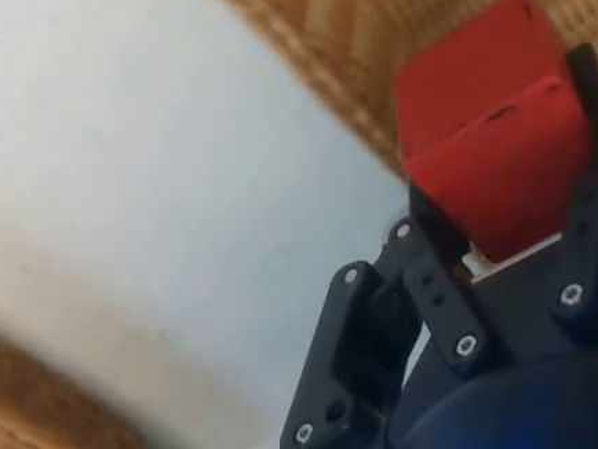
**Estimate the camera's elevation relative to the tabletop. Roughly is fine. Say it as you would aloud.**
Three hundred forty-two millimetres.

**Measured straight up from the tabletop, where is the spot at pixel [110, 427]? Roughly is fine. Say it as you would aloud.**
Seventeen millimetres.

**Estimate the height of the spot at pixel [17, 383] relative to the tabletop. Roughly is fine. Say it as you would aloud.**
Thirty millimetres.

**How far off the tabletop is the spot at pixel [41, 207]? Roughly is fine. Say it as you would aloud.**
Zero millimetres.

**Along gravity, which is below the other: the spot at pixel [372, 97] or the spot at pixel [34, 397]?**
The spot at pixel [34, 397].

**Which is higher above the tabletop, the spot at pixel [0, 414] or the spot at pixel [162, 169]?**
The spot at pixel [0, 414].

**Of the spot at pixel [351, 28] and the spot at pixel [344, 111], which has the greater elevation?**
The spot at pixel [344, 111].

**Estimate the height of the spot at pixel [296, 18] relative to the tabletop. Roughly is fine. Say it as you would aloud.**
Fifty-six millimetres.

